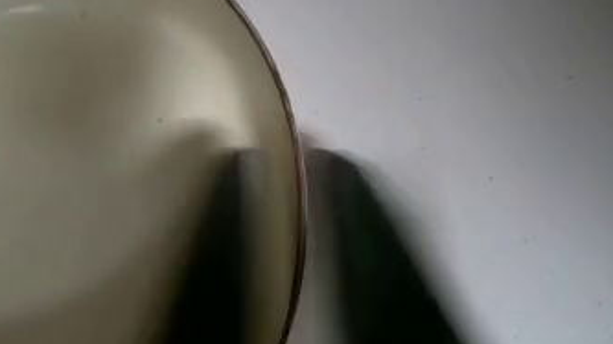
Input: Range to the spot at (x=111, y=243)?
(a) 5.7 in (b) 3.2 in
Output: (a) 5.7 in
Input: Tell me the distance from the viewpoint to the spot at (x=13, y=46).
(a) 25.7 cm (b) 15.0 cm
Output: (b) 15.0 cm
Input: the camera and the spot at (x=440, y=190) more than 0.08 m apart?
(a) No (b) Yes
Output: (b) Yes
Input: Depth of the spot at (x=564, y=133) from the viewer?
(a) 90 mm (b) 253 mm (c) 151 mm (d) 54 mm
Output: (c) 151 mm
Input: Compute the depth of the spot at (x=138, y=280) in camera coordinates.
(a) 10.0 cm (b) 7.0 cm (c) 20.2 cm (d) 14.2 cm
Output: (d) 14.2 cm
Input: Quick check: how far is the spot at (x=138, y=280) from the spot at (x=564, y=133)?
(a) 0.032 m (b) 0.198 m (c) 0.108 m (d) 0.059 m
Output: (c) 0.108 m
